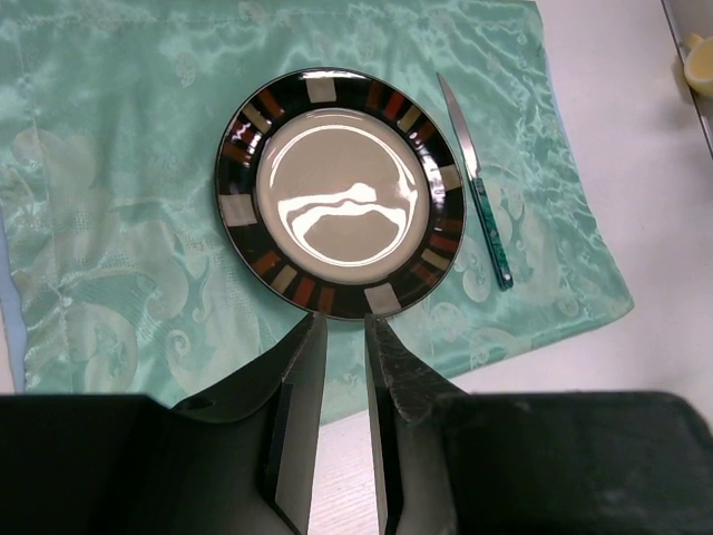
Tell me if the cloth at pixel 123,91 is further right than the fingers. No.
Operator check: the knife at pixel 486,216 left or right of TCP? Right.
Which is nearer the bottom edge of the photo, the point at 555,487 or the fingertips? The point at 555,487.
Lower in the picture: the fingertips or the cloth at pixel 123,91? The fingertips.
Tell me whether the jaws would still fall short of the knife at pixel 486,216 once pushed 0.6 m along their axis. No.
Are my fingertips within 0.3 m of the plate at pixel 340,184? Yes.
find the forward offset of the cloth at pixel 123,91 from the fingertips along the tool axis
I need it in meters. 0.240 m.
